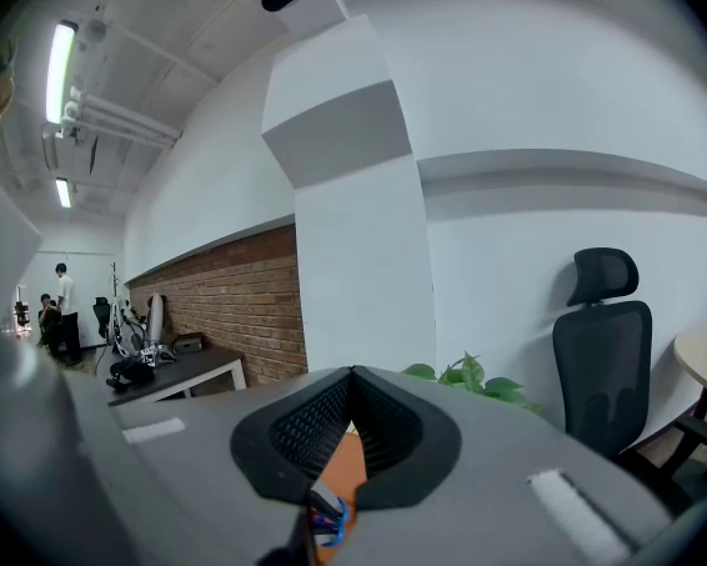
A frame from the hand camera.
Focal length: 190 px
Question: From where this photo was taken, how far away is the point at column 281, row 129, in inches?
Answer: 16.9 in.

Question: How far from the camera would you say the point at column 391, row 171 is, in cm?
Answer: 46.8 cm.

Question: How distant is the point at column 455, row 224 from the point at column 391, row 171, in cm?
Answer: 28.5 cm.

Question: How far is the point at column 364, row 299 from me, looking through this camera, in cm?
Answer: 52.3 cm.

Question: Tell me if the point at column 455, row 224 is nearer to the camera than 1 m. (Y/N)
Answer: Y.

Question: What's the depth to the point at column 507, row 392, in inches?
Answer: 10.4 in.

